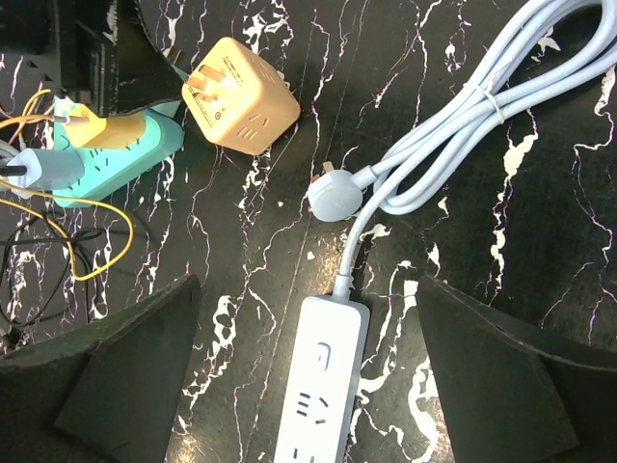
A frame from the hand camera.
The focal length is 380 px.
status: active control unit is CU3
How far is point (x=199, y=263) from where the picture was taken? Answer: 33.4cm
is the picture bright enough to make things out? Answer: yes, it's well lit
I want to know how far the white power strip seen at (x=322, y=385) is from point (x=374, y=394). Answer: 4.2cm
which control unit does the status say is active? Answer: the active control unit is CU3.
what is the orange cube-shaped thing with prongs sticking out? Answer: a plug adapter
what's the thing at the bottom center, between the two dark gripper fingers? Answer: a white power strip
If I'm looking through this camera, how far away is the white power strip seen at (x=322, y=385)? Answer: 25.1cm
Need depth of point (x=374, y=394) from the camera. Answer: 26.5cm
